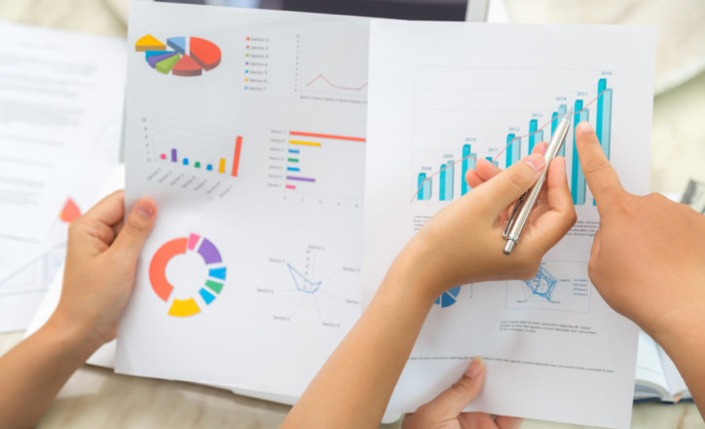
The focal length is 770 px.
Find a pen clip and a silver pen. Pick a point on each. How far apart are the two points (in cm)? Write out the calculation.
Pen clip: at (514, 214), depth ~ 60.6 cm
Silver pen: at (535, 189), depth ~ 60.9 cm
Difference in the image plane ~ 2.5 cm
Depth difference = 60.9 - 60.6 = 0.3 cm
Distance = sqrt(difference in the image plane**2 + depth difference**2) = sqrt(2.5**2 + 0.3**2) = 2.5 cm
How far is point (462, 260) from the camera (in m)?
0.602
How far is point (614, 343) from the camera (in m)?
0.666
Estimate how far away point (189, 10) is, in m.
0.706
